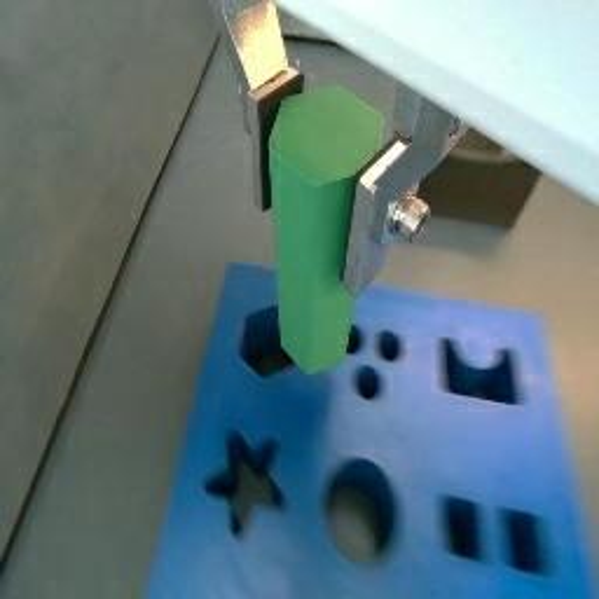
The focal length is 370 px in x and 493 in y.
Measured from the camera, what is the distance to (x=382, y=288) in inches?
10.75

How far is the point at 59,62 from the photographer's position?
0.303m

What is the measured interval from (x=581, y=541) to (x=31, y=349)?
0.359 metres

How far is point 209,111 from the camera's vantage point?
45.1cm

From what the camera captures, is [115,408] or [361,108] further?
[115,408]

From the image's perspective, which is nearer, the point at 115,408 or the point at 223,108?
the point at 115,408

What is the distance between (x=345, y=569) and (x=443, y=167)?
0.894ft

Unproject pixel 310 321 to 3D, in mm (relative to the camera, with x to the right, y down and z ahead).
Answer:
(8, 7, 171)

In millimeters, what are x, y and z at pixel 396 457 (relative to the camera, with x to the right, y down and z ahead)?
(62, 70, 219)

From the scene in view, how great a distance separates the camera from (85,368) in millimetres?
299

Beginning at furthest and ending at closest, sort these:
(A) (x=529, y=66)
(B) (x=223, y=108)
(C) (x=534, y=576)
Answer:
(B) (x=223, y=108), (C) (x=534, y=576), (A) (x=529, y=66)

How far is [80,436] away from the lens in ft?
0.899

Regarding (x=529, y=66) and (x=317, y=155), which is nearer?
(x=529, y=66)

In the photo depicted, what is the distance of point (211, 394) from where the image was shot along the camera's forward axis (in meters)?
0.238

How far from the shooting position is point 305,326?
176 mm

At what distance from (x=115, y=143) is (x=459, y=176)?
0.327 m

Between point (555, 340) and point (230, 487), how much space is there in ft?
0.937

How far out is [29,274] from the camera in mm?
263

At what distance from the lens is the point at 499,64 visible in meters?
0.067

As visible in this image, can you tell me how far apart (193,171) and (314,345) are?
27.8cm

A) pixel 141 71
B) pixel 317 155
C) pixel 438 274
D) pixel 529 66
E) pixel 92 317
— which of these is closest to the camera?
pixel 529 66

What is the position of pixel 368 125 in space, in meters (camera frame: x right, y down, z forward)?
(0.028, -0.048, 0.133)

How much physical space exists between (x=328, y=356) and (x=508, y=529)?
0.136 meters
